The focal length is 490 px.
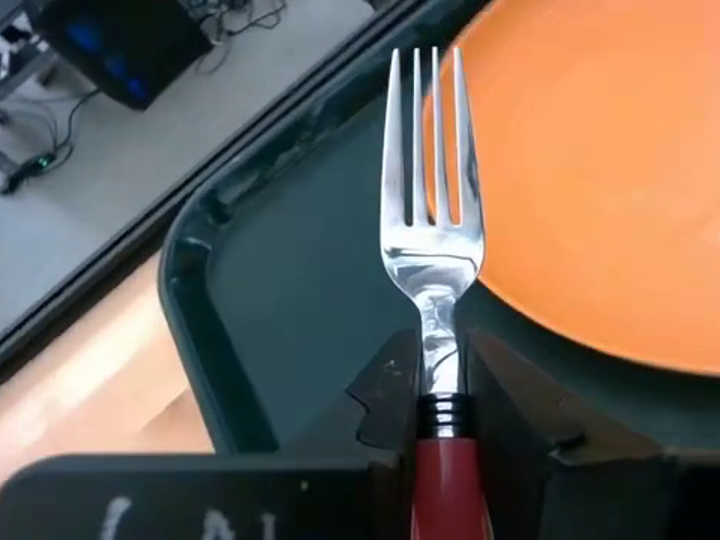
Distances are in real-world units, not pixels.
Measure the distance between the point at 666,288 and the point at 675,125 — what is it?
3.38 inches

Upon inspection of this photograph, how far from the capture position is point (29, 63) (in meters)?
2.02

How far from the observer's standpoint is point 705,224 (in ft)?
0.63

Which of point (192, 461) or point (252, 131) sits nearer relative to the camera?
point (192, 461)

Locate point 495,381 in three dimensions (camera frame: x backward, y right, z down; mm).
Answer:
(-76, 22, 18)

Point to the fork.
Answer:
(432, 258)

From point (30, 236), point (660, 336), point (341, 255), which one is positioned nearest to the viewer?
point (660, 336)

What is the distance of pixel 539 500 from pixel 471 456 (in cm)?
2.8

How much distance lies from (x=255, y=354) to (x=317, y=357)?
0.04 metres

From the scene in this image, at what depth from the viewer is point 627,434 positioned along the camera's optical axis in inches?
2.30

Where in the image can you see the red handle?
(437, 452)

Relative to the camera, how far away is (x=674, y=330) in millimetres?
173

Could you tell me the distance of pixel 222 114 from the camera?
5.603 feet

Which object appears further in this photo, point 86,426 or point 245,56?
point 245,56

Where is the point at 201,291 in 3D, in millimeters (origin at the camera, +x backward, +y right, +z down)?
(-302, -95, 13)

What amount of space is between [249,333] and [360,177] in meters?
0.11

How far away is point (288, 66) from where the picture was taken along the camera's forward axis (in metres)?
1.71

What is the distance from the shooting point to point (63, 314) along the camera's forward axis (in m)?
0.33

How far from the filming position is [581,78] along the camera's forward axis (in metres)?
0.25
